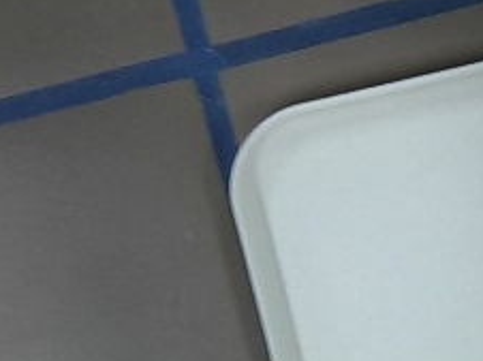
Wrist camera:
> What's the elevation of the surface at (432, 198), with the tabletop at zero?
It's 0.0 centimetres up.
